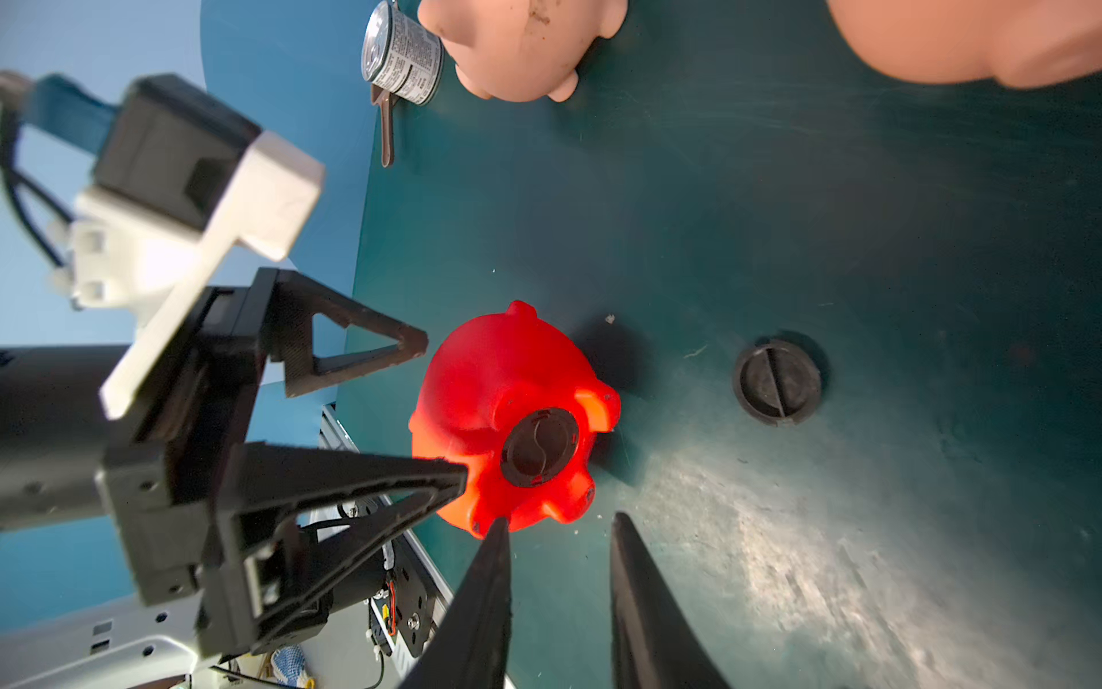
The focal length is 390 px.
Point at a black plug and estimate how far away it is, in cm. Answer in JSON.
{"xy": [539, 447], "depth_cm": 19.0}
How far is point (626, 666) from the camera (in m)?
0.07
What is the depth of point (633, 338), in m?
0.23
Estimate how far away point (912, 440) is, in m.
0.14
